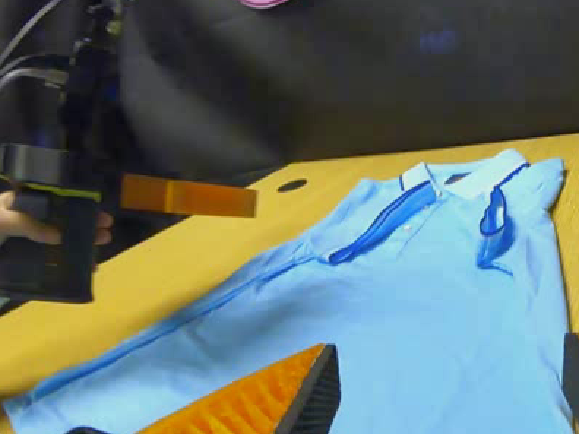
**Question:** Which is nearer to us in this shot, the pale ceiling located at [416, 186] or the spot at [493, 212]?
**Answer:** I can't spot any pale ceiling.

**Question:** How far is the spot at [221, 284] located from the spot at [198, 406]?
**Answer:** Looks like 37.0 cm.

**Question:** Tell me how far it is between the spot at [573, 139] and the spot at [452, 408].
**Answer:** Roughly 48.5 cm in a straight line.

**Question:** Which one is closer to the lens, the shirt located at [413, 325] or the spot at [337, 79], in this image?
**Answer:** Looks like the shirt located at [413, 325].

